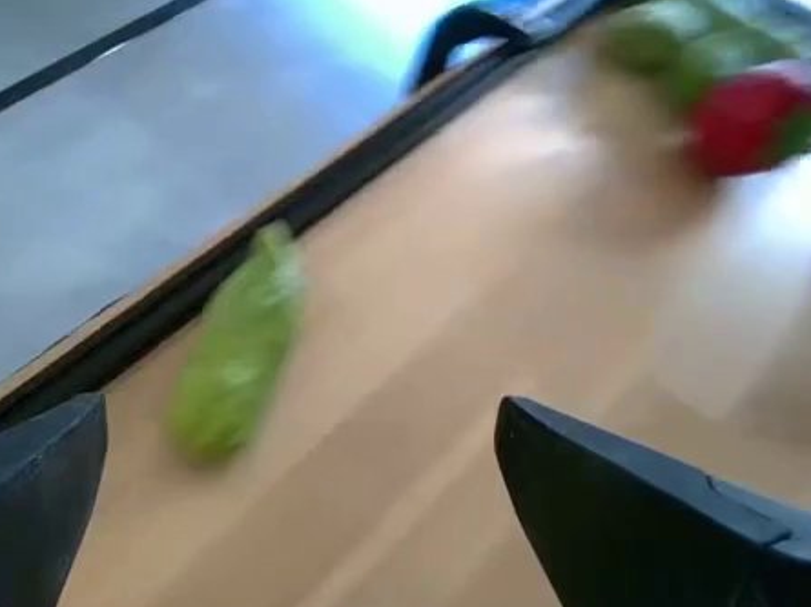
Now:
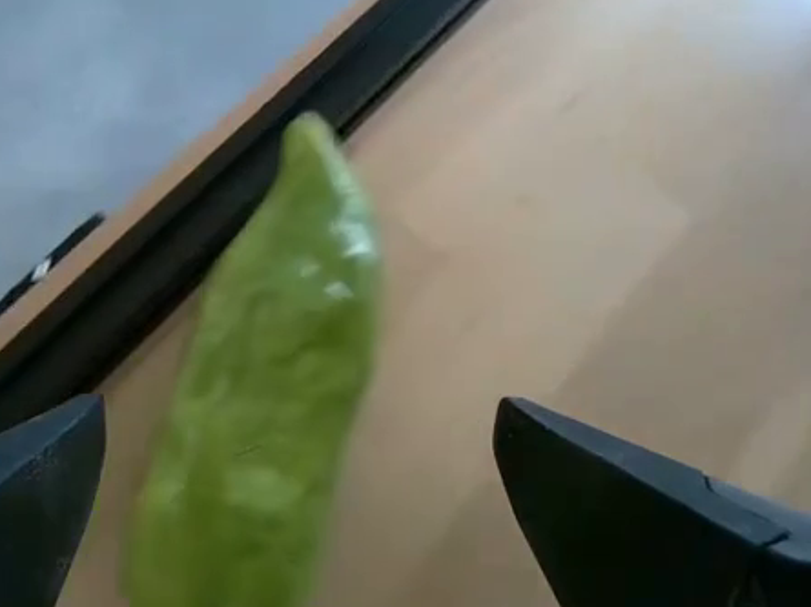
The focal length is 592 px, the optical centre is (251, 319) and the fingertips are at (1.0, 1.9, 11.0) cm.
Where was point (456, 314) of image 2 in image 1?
[344, 335]
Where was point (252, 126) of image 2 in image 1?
[239, 232]
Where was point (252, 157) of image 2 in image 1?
[238, 247]
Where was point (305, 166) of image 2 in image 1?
[265, 250]
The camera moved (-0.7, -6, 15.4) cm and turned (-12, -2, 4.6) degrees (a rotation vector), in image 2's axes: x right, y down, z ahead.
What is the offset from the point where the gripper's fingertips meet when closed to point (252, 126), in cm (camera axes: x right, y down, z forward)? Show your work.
Same point in image 1: (239, 232)
Lens distortion: small, but the parallax is too slight for a reliable depth
Depth by eye: about 17.8 cm
Right of the camera = (x - centre x) * depth / focal length = (252 - 251) * 17.8 / 592 = 0.0 cm
Down from the camera = (y - centre y) * depth / focal length = (126 - 319) * 17.8 / 592 = -5.8 cm
From the fingertips = (right, down, depth) - fingertips = (0.0, -5.8, 17.8) - (1.0, 1.9, 11.0) = (-1.0, -7.7, 6.8) cm
Between the fingers? no
